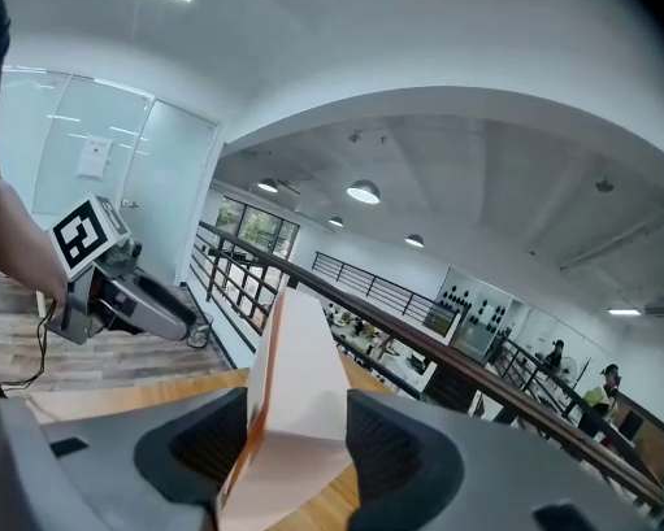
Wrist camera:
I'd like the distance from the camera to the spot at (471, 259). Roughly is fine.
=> Roughly 206 in.
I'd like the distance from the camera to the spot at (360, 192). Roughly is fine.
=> Roughly 114 in.
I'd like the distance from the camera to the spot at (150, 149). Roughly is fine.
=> Roughly 63 in.
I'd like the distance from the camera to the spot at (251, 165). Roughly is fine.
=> Roughly 195 in.
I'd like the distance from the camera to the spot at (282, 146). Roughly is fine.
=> Roughly 172 in.
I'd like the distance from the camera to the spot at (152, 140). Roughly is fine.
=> Roughly 62 in.
